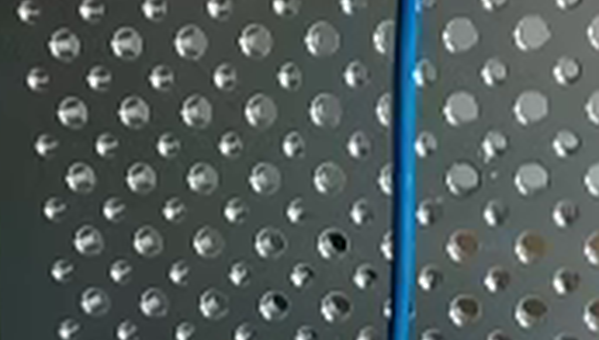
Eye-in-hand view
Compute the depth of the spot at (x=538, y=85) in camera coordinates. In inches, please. 11.4 inches
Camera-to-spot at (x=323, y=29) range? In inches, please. 12.1 inches
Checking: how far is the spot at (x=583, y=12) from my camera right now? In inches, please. 11.2 inches
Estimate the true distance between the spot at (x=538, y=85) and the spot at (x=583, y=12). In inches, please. 0.9 inches
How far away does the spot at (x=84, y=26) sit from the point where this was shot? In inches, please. 12.8 inches
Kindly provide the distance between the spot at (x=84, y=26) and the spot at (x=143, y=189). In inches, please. 2.0 inches
